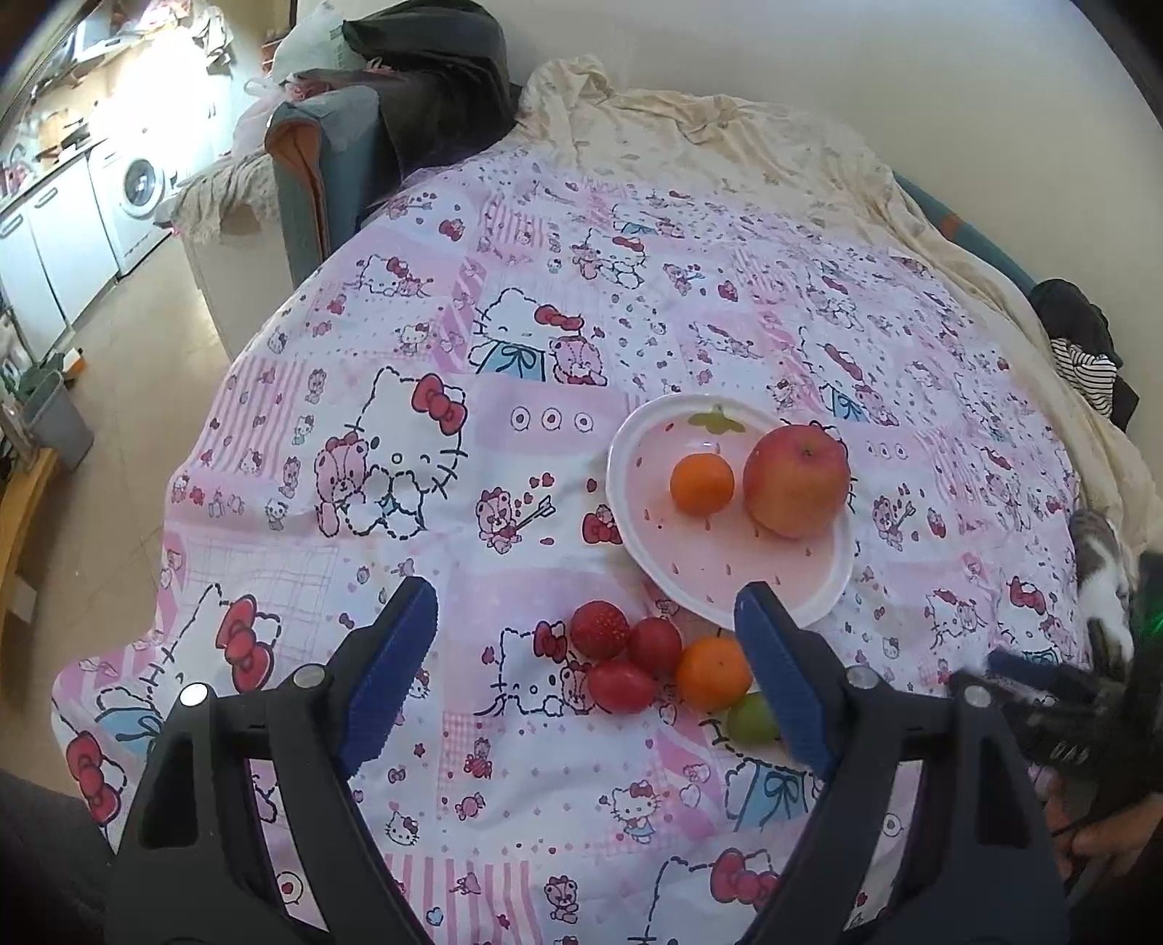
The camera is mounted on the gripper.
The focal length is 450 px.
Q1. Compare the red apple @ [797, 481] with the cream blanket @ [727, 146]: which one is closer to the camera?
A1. I'd say the red apple.

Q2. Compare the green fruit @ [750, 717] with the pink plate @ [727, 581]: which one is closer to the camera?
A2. I'd say the green fruit.

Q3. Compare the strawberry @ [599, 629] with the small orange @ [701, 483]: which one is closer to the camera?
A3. I'd say the strawberry.

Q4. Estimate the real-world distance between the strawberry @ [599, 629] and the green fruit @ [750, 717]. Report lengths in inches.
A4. Looks like 3.8in.

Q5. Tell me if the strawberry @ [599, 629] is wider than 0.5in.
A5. yes

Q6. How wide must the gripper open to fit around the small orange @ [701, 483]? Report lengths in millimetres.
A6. I'd estimate 45mm.

